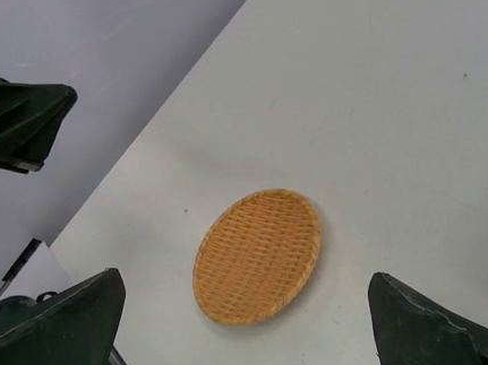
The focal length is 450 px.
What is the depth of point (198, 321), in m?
0.55
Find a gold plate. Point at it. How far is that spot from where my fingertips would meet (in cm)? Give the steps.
Where the fingertips would meet: at (245, 279), depth: about 14.9 cm
Gold plate: at (257, 254), depth: about 54.0 cm
Forward = object depth - fingertip depth = 54.0 - 14.9 = 39.1 cm
Right of the fingertips: about -0.2 cm
Down from the fingertips: about 1.3 cm
Total distance = sqrt(forward^2 + right^2 + down^2) = sqrt(39.1^2 + (-0.2)^2 + 1.3^2) = 39.1 cm
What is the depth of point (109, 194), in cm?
79.3
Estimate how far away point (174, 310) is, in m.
0.58
